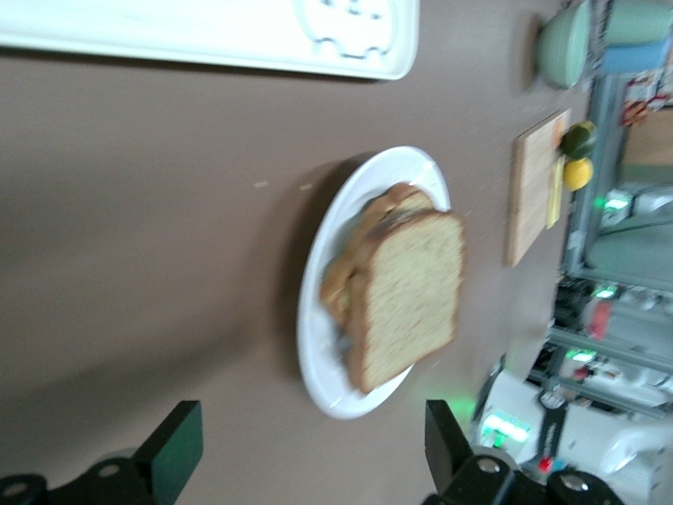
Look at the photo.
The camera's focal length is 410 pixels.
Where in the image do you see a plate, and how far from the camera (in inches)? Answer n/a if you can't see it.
(314, 346), 11.3 inches
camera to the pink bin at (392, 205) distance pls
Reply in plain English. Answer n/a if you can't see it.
n/a
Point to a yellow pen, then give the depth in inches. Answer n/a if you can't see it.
n/a
